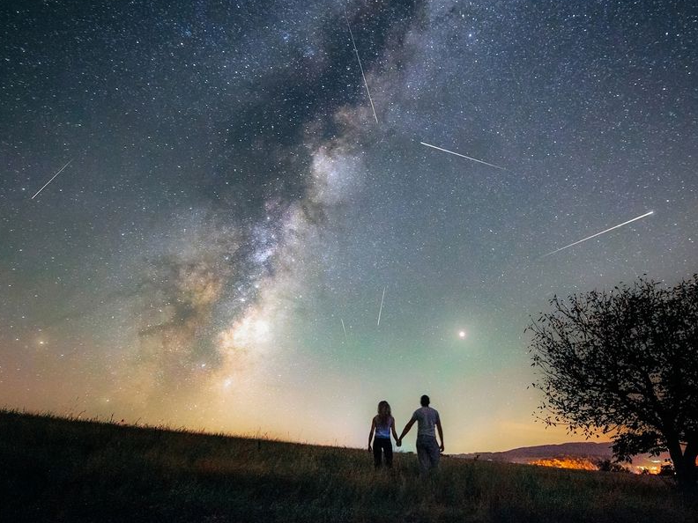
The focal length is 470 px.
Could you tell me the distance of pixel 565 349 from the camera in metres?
16.9

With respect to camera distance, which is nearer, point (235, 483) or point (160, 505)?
point (160, 505)

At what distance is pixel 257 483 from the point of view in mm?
10795

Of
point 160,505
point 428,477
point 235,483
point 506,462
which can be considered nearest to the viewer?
point 160,505

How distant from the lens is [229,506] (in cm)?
910

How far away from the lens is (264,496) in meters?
10.1

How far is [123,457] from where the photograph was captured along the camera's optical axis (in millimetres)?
11785

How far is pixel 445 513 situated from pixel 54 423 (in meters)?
14.6

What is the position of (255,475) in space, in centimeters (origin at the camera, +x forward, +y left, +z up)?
(1153, 221, -513)

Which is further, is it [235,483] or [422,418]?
[422,418]

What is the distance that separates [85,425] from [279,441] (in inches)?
359

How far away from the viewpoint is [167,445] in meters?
15.5

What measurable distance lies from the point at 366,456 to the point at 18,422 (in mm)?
12453

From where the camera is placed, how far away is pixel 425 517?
9.28 metres

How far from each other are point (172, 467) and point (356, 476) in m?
4.37

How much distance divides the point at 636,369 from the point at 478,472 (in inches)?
251

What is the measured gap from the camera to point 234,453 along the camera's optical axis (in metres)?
15.4

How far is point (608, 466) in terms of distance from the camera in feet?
91.7

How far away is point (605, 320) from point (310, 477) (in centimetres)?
1156

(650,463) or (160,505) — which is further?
(650,463)

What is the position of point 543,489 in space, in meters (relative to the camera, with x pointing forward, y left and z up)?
(12.84, -5.44, -6.36)

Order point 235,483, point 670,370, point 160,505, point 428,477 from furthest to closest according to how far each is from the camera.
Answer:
point 670,370 → point 428,477 → point 235,483 → point 160,505

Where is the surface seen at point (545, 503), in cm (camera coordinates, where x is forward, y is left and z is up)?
(1088, -465, -572)
